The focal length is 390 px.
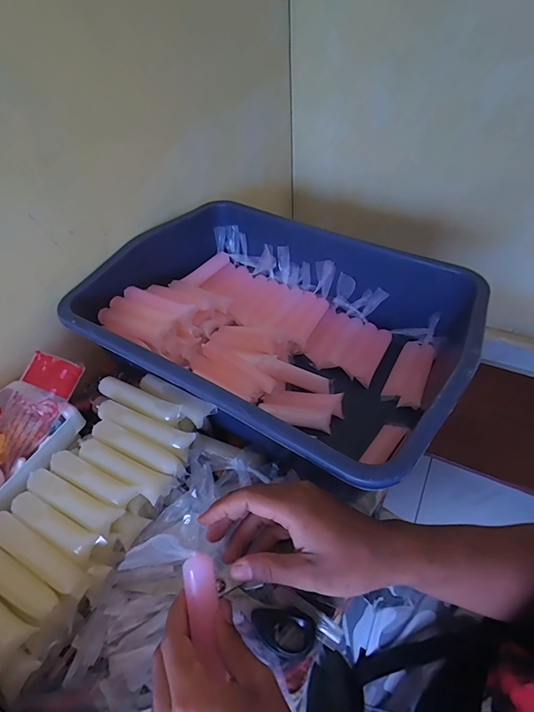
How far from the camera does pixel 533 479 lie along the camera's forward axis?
876 millimetres

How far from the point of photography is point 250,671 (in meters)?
0.270

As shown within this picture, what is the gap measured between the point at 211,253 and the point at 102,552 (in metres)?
0.513

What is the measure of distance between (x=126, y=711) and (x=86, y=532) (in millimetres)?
149

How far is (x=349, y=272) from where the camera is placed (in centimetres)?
60.7

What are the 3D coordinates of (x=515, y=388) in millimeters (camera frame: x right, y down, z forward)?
(654, 85, 1030)

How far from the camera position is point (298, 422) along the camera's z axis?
1.747 feet

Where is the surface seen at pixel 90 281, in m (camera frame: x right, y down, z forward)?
(-0.244, -0.103, 0.543)

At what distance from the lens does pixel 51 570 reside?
354 mm

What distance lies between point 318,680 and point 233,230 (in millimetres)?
691

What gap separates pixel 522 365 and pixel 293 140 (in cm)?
83.7

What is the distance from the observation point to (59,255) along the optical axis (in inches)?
19.82

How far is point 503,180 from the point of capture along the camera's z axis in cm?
66.3

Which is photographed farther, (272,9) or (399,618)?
(272,9)

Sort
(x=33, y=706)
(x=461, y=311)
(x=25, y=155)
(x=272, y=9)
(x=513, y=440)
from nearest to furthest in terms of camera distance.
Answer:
(x=33, y=706) → (x=25, y=155) → (x=461, y=311) → (x=272, y=9) → (x=513, y=440)

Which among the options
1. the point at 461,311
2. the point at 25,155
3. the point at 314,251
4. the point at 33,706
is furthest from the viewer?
the point at 314,251

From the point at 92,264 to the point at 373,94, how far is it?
21.51 inches

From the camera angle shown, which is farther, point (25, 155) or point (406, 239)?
point (406, 239)

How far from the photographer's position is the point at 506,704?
0.285 metres

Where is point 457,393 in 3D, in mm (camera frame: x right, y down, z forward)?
(191, 38, 395)

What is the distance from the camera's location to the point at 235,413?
39.6cm

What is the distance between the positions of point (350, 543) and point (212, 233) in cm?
56.6

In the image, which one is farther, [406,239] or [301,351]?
[406,239]
